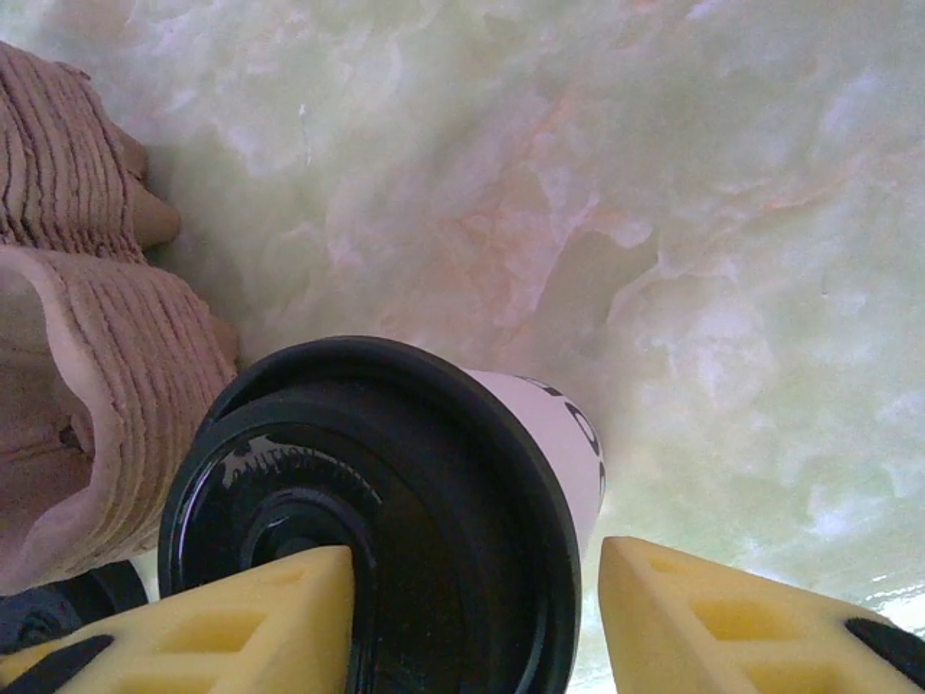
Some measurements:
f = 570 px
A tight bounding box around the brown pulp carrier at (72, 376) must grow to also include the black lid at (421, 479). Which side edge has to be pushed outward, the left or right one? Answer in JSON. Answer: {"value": "right"}
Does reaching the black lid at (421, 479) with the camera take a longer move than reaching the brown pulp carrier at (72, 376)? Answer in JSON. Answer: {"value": "no"}
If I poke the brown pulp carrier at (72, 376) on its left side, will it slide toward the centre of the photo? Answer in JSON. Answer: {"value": "yes"}
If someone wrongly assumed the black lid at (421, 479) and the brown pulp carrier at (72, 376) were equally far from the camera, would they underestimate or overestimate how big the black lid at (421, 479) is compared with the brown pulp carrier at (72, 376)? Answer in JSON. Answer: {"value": "overestimate"}
